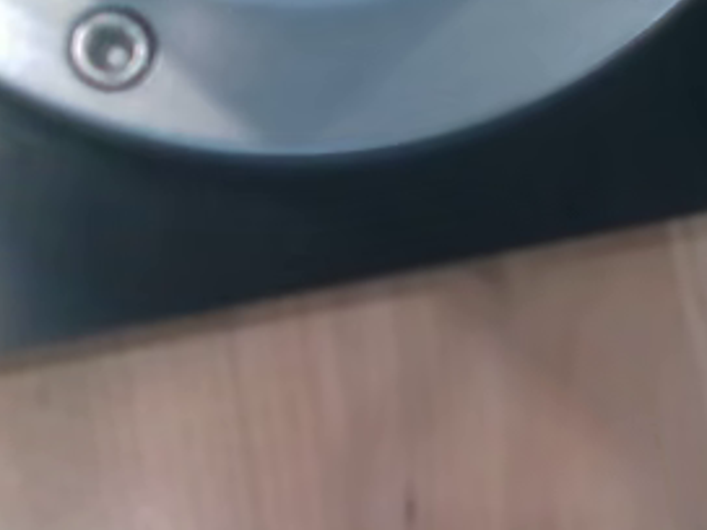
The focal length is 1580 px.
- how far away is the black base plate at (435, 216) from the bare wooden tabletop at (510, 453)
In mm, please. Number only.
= 30
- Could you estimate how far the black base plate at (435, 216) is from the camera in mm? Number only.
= 159
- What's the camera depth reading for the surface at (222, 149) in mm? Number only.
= 159
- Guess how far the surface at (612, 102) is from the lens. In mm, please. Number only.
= 158
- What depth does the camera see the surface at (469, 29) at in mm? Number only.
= 144
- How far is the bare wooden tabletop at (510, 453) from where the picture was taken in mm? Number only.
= 173
